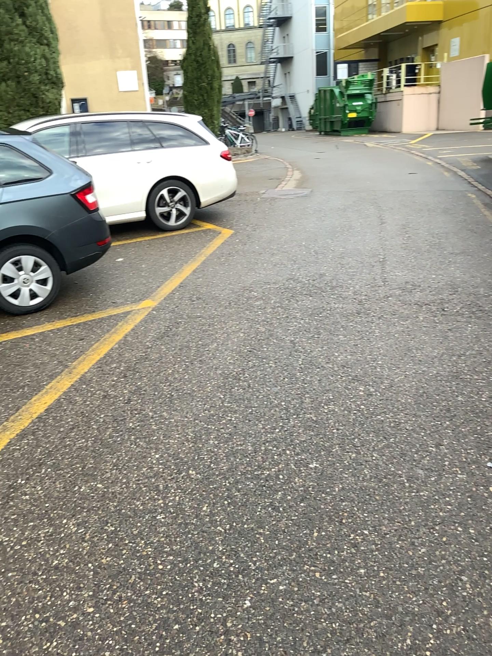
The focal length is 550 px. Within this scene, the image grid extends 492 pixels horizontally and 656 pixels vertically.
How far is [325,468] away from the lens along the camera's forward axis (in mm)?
2482

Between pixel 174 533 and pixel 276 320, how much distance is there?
2262 mm

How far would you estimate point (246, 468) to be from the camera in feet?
8.25

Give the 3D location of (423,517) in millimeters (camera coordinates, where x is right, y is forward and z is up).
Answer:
(706, 2164, -782)

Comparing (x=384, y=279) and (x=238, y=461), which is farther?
(x=384, y=279)

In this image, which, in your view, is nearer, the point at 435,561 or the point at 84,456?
the point at 435,561

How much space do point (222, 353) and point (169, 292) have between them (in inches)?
56.6

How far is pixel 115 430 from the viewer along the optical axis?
2.86m

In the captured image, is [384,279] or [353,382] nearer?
[353,382]

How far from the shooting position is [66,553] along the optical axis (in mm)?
2072

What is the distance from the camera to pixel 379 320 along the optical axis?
4.05m

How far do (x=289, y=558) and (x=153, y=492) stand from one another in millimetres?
695

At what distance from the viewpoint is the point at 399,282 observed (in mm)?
4738

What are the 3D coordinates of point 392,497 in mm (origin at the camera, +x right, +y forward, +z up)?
(616, 2283, -739)

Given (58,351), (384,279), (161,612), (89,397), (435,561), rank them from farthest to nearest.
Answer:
(384,279) > (58,351) > (89,397) > (435,561) > (161,612)

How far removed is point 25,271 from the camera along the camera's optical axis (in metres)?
4.43

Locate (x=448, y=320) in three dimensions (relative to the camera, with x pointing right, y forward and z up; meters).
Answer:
(1.49, 3.99, 0.00)

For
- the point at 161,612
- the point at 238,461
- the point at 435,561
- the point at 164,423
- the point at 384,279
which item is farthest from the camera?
the point at 384,279

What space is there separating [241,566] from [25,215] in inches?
139

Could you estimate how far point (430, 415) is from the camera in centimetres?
286

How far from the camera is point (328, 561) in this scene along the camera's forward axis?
6.48 feet

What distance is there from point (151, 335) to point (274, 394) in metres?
1.27

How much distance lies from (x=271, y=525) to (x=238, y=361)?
1.52m
